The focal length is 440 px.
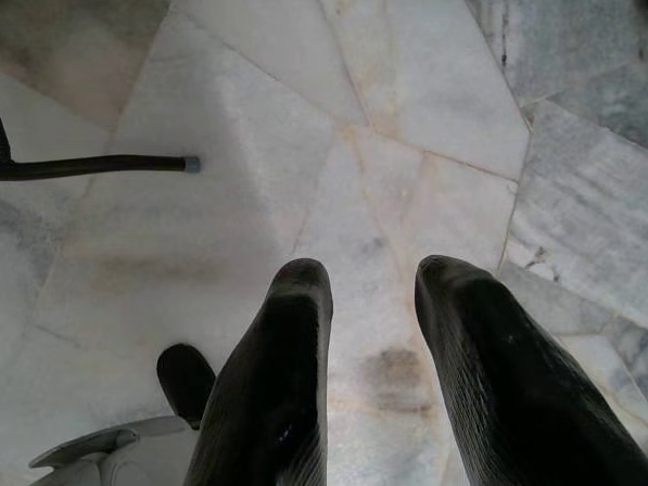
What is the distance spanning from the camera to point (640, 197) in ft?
2.508

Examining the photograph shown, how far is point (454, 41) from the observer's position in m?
0.782

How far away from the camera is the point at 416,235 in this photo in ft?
2.364

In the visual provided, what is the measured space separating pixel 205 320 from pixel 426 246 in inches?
14.59

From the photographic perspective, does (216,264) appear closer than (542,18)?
Yes

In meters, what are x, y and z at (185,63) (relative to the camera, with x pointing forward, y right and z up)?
(0.728, -0.232, 0.300)

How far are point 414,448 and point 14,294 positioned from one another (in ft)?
2.127

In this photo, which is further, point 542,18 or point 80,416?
point 542,18

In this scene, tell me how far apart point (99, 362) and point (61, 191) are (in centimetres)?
27.1

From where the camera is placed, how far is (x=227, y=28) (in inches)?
29.27

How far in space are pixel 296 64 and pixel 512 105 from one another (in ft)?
1.278

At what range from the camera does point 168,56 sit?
72.8 cm

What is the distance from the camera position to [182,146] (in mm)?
705

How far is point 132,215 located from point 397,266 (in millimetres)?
427

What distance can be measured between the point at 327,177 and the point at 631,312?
0.565 m

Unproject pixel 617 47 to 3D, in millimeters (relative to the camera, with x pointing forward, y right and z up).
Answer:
(809, 549, 367)

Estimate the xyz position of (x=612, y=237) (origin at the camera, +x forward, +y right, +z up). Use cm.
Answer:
(75.2, 50.2, 1.0)

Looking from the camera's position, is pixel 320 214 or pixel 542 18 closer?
pixel 320 214

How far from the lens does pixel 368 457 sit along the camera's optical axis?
2.188 feet

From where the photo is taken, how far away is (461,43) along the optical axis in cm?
78.3

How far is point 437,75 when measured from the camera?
768 mm
